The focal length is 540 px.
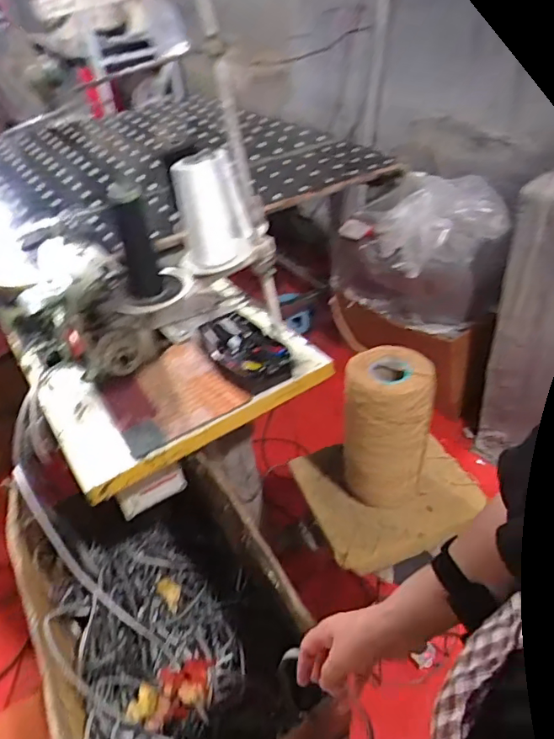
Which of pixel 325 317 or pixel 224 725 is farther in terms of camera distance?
pixel 325 317

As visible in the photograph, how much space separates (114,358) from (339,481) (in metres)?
0.544

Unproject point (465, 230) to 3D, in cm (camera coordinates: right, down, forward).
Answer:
(56.4, -41.8, 161.5)

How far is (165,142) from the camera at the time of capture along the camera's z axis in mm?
2333

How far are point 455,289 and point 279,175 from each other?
0.674 m

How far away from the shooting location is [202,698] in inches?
42.11

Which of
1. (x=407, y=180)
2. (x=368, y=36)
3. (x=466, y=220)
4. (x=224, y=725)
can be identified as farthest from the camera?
(x=368, y=36)

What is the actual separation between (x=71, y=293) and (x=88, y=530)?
1.961 ft

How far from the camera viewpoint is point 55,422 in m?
1.135

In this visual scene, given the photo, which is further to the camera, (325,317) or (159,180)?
(325,317)

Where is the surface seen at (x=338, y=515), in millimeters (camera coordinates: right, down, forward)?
(124, 296, 1093)

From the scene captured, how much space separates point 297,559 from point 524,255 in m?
1.007

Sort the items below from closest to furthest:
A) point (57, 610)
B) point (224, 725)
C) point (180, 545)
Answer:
point (224, 725) → point (57, 610) → point (180, 545)

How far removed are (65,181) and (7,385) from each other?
2.624 feet

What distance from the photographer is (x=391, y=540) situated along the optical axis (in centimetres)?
103.1

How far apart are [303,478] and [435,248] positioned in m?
0.854

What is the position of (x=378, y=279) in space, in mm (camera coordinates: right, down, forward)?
(339, -299, 1799)

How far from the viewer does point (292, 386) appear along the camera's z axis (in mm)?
1088

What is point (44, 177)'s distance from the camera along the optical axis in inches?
81.24

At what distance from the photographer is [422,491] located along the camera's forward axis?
42.65 inches

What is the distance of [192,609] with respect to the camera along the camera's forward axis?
1.237 m

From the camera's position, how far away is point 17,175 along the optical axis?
6.932 ft

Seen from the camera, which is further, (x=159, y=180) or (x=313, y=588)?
(x=159, y=180)
